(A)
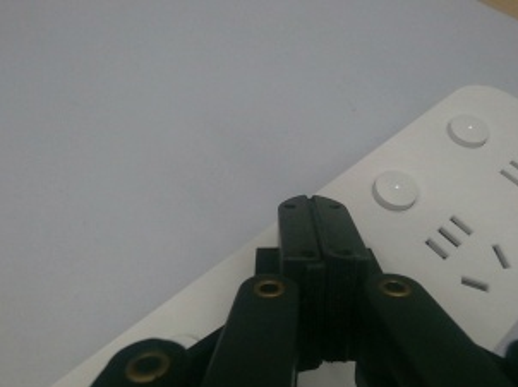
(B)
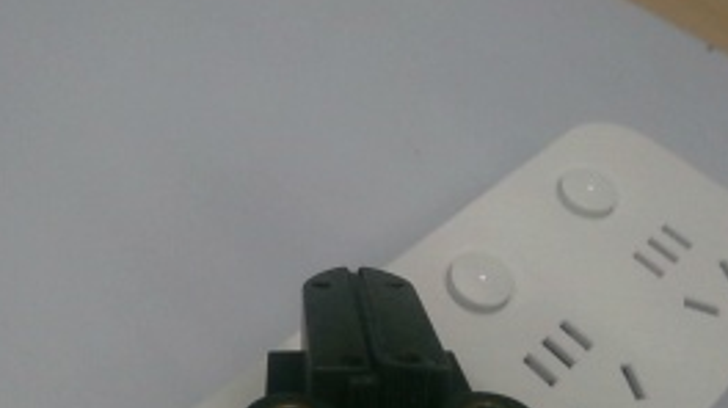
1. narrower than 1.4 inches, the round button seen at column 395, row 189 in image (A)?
yes
